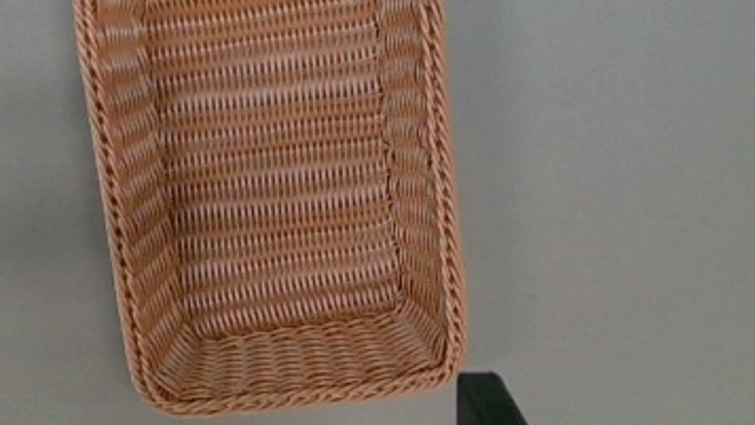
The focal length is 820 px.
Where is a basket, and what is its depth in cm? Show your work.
Pixel: (263, 66)
Opposite edges: (101, 185), (451, 148)
Apparent size = √((451 − 101)² + (185 − 148)²) = 352 px
Physical size ≈ 24.2 cm
Depth = focal length × physical size / apparent size = 820 × 24.2 / 352 = 56.4 cm
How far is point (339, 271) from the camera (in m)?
0.631
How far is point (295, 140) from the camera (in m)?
0.613
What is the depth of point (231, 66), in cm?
60.5
